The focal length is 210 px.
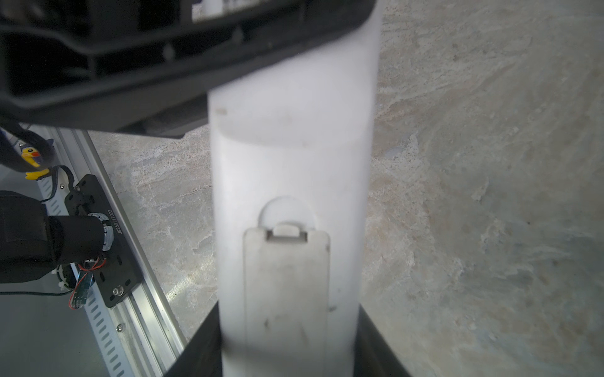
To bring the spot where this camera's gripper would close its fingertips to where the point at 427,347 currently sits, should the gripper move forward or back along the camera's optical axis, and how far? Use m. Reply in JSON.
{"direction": "forward", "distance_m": 0.116}

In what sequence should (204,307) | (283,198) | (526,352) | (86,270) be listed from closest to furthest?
(283,198), (526,352), (204,307), (86,270)

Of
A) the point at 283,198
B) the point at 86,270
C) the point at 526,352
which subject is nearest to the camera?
the point at 283,198

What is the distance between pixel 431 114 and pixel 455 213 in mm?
102

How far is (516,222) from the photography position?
202 mm

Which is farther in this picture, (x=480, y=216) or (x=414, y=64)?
(x=414, y=64)

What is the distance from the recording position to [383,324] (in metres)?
0.223

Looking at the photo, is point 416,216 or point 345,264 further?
point 416,216

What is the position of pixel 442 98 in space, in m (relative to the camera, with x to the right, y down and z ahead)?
(0.171, -0.093, 0.230)

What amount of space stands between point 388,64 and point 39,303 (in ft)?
2.128

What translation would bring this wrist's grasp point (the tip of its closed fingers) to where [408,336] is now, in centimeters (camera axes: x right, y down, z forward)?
(12.7, 9.1, 12.1)

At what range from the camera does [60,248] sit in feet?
0.899

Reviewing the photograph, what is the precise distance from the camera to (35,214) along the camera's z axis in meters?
0.264

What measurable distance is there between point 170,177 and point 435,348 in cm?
37.8

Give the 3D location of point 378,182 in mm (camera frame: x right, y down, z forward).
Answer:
(105, -6, 239)

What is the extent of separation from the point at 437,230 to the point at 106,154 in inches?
19.57

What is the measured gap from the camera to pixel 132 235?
1.084 ft

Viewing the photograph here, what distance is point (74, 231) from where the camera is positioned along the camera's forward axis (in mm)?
290

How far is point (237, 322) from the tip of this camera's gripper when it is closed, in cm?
3.8

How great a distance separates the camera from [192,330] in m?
0.282

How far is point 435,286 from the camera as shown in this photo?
214 mm

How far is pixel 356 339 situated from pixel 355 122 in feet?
0.203

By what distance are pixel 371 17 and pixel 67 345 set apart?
54.2 cm

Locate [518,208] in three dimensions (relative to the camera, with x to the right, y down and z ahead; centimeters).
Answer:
(22.3, 1.8, 20.3)

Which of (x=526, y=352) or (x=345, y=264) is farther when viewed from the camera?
(x=526, y=352)

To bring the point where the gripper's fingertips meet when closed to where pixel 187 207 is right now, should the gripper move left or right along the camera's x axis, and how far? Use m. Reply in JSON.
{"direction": "left", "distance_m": 0.140}

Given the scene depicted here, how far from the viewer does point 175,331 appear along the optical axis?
0.950 feet
